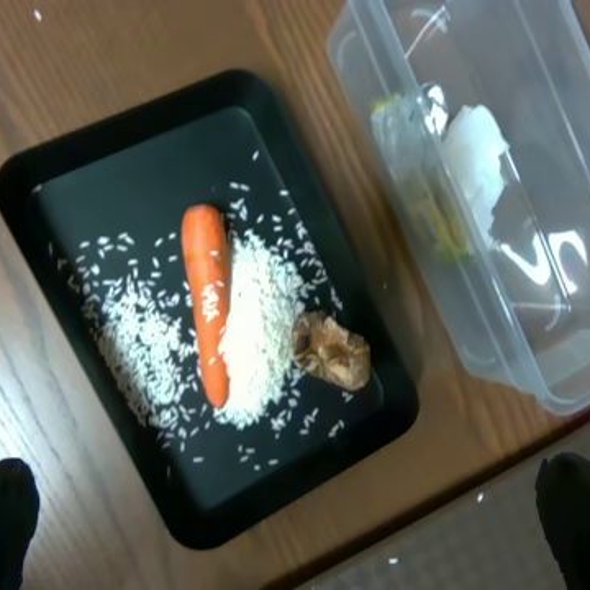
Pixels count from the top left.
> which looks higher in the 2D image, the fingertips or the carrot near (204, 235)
The carrot near (204, 235).
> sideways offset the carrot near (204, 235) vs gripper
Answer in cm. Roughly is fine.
Left by 6 cm.
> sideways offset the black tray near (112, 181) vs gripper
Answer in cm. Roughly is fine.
Left by 12 cm.
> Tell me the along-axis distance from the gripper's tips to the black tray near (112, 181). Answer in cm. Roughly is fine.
29 cm.
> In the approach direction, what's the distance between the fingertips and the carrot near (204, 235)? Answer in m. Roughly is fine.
0.26 m.
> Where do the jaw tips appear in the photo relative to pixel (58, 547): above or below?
Above.
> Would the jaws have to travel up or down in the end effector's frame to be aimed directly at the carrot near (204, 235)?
Down.
